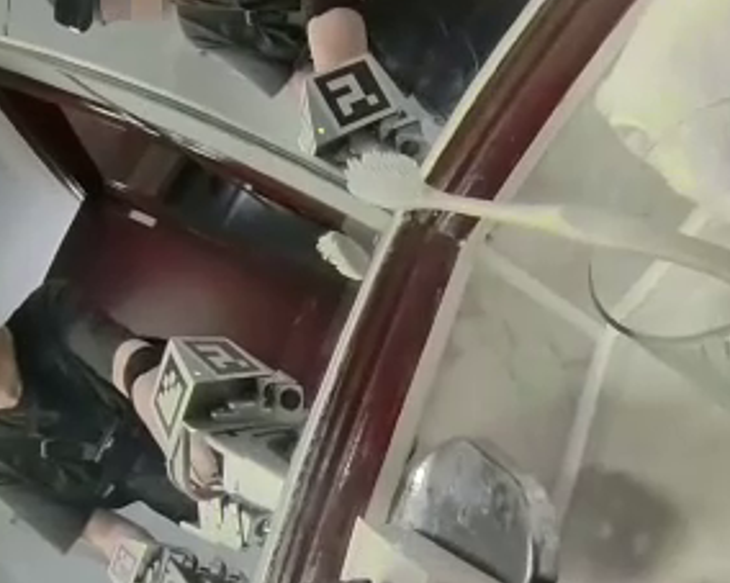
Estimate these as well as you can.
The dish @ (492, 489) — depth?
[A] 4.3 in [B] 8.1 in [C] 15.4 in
[A]
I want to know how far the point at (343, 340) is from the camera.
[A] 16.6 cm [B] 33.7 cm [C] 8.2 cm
[A]
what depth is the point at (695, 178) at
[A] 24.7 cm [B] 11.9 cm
[B]
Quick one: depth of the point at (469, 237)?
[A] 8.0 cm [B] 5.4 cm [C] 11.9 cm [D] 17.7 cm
[D]
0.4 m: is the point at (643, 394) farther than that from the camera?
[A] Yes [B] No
[B]
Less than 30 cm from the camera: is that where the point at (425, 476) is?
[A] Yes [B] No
[A]
